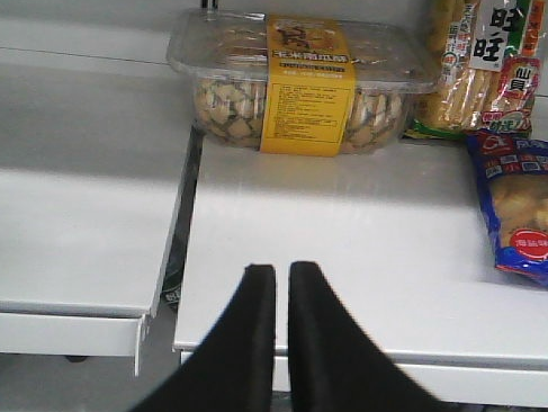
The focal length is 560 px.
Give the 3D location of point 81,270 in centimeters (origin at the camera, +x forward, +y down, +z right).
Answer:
(37.5, 4.3, -12.7)

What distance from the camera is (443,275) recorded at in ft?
1.347

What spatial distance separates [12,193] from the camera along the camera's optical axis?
43.9cm

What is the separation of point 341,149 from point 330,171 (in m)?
0.032

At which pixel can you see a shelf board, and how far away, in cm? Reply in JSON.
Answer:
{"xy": [369, 251], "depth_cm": 42.3}

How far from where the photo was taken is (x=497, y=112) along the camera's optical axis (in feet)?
1.860

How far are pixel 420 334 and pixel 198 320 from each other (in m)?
0.141

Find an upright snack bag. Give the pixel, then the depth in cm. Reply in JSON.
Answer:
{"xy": [487, 32], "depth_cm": 54.5}

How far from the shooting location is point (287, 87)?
1.526 ft

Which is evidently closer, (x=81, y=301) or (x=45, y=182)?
(x=81, y=301)

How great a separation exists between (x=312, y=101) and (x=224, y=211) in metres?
0.123

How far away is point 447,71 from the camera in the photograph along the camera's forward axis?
1.808 feet

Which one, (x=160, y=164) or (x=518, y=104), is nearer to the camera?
(x=160, y=164)

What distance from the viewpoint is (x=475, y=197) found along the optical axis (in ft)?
1.627

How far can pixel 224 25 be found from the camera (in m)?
0.545

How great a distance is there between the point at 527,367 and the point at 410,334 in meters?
0.077

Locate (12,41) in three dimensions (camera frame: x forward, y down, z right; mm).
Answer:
(613, -183, -289)

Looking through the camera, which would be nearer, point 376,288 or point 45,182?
point 376,288

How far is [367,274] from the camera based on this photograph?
40.3 cm

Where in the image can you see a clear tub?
(302, 82)
